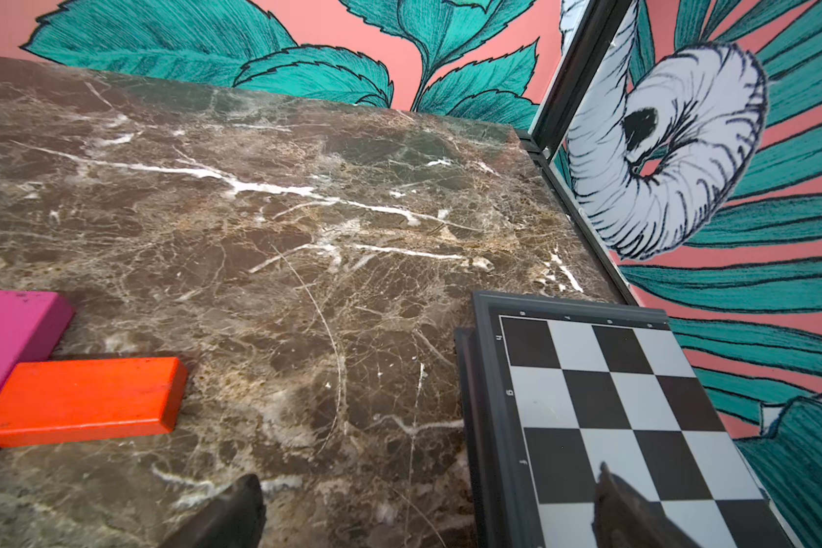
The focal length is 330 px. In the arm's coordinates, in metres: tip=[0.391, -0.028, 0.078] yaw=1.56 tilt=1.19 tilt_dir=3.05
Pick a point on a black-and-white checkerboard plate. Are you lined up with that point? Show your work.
Black-and-white checkerboard plate: pixel (585, 392)
Where the gripper would land, going straight down: (400, 530)
Error right in the picture ≈ 0.084 m
Error up in the picture ≈ 0.052 m
Picture right, in the arm's axes = (cos(yaw), sin(yaw)) = (cos(1.56), sin(1.56)) = (0.011, 1.000)
Picture up, in the arm's axes = (-sin(yaw), cos(yaw)) = (-1.000, 0.011)
Move = error right × picture right + error up × picture up = 0.084 × (0.011, 1.000) + 0.052 × (-1.000, 0.011) = (-0.051, 0.085) m
Goal = tip + move = (0.391, -0.028) + (-0.051, 0.085) = (0.340, 0.057) m
Distance to move = √((-0.051)² + 0.085²) = 0.099 m
Lined up (within 0.02 m)? 0.099 ≥ 0.02, so no
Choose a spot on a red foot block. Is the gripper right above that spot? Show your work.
Red foot block: pixel (116, 398)
Where the gripper would land, going straight down: (400, 530)
Error right in the picture ≈ -0.126 m
Error up in the picture ≈ 0.038 m
Picture right, in the arm's axes = (cos(yaw), sin(yaw)) = (cos(1.56), sin(1.56)) = (0.011, 1.000)
Picture up, in the arm's axes = (-sin(yaw), cos(yaw)) = (-1.000, 0.011)
Move = error right × picture right + error up × picture up = -0.126 × (0.011, 1.000) + 0.038 × (-1.000, 0.011) = (-0.039, -0.126) m
Goal = tip + move = (0.391, -0.028) + (-0.039, -0.126) = (0.352, -0.154) m
Distance to move = √((-0.039)² + (-0.126)²) = 0.132 m
Lined up (within 0.02 m)? 0.132 ≥ 0.02, so no
